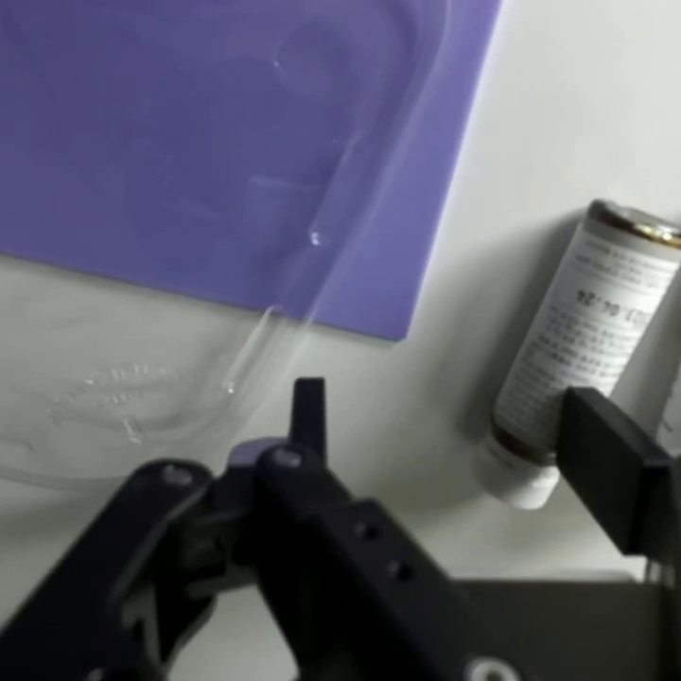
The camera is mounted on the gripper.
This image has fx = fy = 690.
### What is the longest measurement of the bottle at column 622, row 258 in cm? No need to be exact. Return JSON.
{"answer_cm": 8}

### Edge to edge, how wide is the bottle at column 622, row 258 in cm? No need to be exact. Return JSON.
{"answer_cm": 2}

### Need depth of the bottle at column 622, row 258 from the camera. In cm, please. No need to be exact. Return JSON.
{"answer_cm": 16}

